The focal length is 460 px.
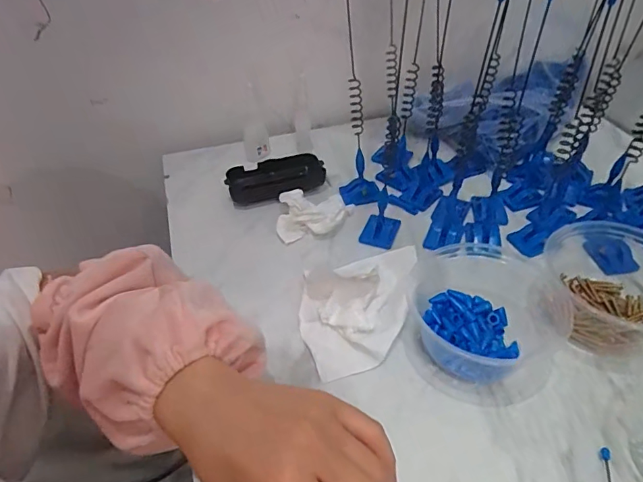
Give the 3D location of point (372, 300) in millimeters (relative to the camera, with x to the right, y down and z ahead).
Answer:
(43, 52, 392)

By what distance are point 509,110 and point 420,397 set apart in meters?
0.34

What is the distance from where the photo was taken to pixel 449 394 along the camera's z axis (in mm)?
343

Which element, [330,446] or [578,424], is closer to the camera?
[330,446]

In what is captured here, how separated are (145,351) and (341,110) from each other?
43.1 cm

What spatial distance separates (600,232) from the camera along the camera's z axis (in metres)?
0.44

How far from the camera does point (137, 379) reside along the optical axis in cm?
25.7

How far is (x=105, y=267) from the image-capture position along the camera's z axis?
0.33 metres

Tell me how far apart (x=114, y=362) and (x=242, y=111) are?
38.8 centimetres

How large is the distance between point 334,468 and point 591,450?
0.20 m

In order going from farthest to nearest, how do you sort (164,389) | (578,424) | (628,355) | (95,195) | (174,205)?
(95,195) → (174,205) → (628,355) → (578,424) → (164,389)

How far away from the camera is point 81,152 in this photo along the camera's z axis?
0.59m

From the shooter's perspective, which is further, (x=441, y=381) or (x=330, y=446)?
(x=441, y=381)

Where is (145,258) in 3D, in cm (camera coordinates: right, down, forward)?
(-12.5, 1.3, 33.0)

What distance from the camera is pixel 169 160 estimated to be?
58.5 centimetres

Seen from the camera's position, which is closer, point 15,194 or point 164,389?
point 164,389

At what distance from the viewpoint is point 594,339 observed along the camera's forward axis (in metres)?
0.37

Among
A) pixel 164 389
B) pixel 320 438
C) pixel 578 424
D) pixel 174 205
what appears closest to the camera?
pixel 320 438

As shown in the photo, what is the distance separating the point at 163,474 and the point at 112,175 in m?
0.57

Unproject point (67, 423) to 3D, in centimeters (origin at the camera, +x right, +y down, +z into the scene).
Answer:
(-43.4, 31.2, 78.2)

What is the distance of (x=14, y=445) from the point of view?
0.34 meters

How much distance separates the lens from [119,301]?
0.31m

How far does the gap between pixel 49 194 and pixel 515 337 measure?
61.9 centimetres
